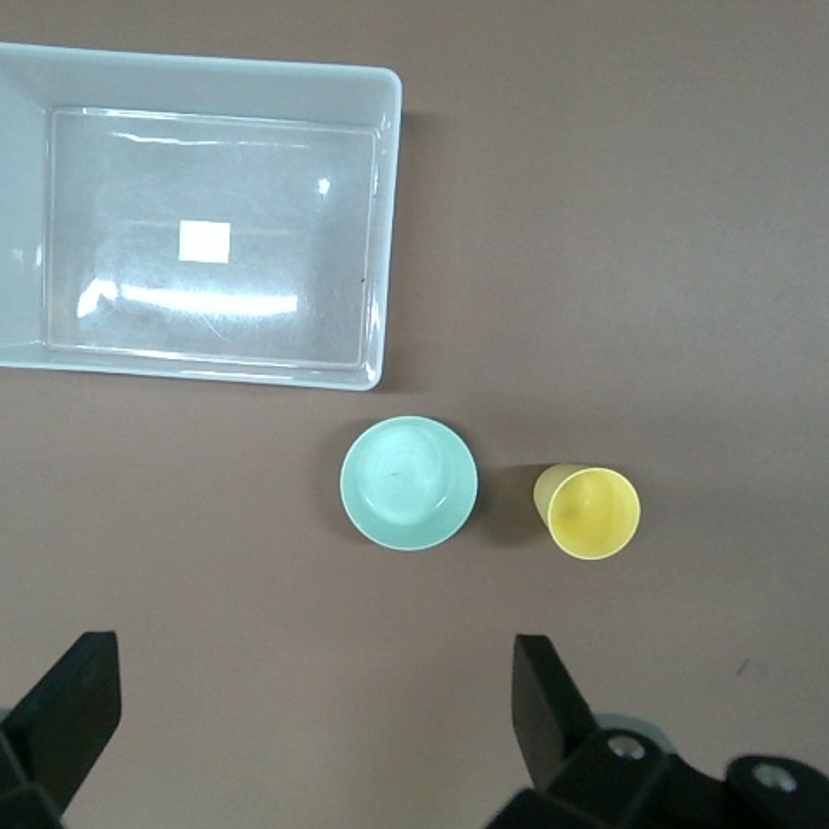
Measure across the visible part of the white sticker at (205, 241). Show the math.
Physical size ≈ 4.4 cm
Edges: (180, 240), (229, 243)
Size in the image = √((229 − 180)² + (243 − 240)²) = 49 px
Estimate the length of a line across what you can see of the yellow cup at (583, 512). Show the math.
Physical size ≈ 8.2 cm
Edges: (539, 512), (639, 512)
Size in the image = 639 − 539 = 100 px
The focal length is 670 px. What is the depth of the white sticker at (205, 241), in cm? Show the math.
Distance = focal length × physical size ÷ size in the image = 670 × 4.4 ÷ 49 = 60.2 cm
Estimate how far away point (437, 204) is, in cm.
60.1
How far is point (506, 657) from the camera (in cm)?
65.0
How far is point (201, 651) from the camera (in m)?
0.649
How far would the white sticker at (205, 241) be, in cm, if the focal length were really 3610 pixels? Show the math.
Distance = focal length × physical size ÷ size in the image = 3610 × 4.4 ÷ 49 = 324.2 cm
